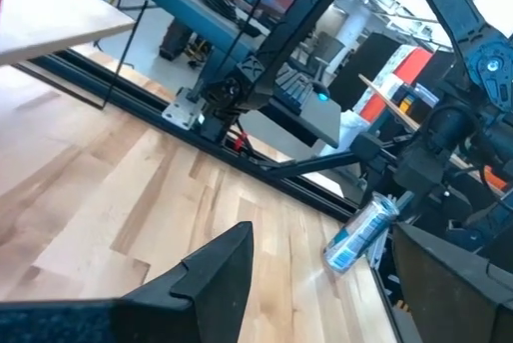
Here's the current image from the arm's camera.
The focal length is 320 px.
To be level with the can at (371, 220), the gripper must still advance 34.0cm.
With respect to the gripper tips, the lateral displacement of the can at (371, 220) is 10.2cm to the right.
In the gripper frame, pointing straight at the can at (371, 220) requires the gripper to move down.
